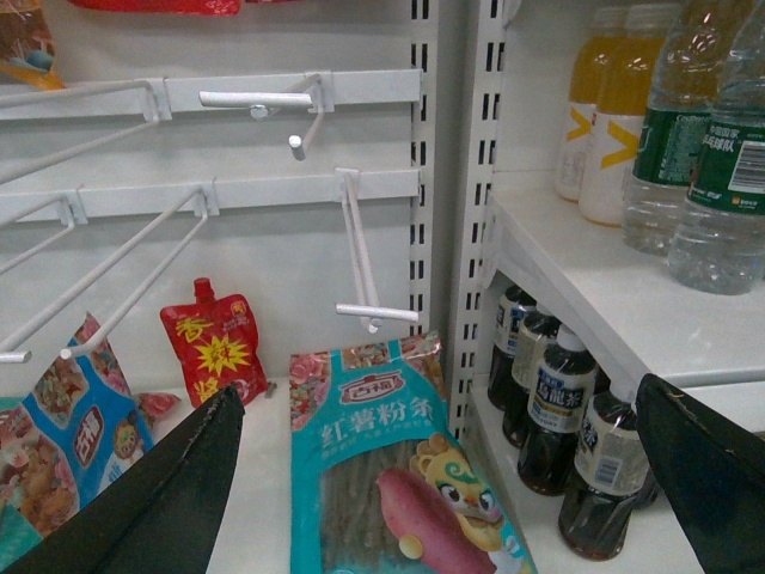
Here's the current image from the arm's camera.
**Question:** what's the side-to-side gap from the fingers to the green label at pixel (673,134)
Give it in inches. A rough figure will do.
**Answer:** right by 8 inches

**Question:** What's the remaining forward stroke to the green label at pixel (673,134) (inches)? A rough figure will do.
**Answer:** 12 inches

